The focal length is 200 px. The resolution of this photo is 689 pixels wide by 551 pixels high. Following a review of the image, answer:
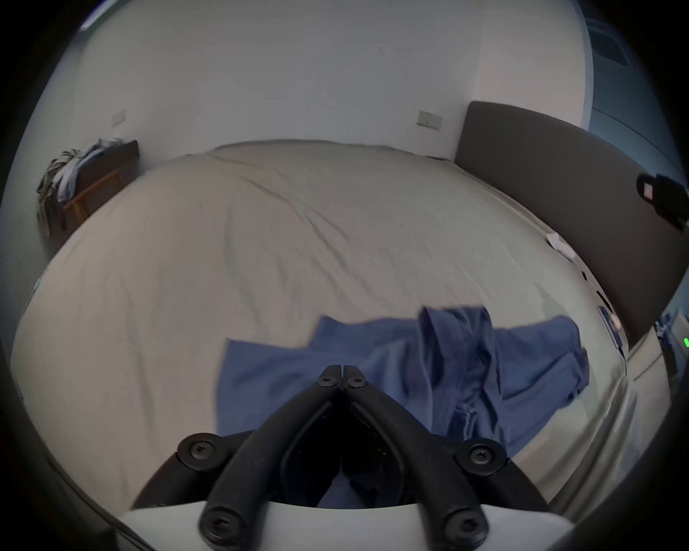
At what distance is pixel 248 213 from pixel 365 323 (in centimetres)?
29.7

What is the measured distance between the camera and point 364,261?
274 millimetres

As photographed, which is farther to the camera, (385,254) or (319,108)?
(319,108)

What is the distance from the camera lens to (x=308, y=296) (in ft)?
0.727

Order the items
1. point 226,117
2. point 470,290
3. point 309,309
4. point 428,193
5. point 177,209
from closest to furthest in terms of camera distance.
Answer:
point 309,309
point 470,290
point 177,209
point 428,193
point 226,117

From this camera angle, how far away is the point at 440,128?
40.45 inches

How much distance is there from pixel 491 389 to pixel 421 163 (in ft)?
3.443

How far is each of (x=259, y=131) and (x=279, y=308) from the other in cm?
123.9

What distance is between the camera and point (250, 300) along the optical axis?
0.683 ft

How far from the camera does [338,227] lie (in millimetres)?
328

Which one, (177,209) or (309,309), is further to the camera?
(177,209)

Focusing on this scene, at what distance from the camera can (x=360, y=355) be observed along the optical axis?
0.173 metres

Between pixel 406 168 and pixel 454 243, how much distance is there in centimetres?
54.0

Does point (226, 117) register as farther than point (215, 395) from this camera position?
Yes

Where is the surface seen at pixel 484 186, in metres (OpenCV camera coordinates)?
(0.688, -0.447, 0.793)

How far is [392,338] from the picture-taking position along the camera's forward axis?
7.38 inches

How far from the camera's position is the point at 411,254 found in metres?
0.300

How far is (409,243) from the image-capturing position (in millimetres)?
323

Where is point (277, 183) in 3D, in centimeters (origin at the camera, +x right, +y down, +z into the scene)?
(-16.8, -23.2, 45.8)

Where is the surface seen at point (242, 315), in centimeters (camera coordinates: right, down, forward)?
(-10.7, 4.0, 19.4)

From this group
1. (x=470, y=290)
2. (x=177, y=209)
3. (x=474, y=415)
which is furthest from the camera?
(x=177, y=209)

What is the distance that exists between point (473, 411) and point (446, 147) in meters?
1.545

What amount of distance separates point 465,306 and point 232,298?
0.285 meters
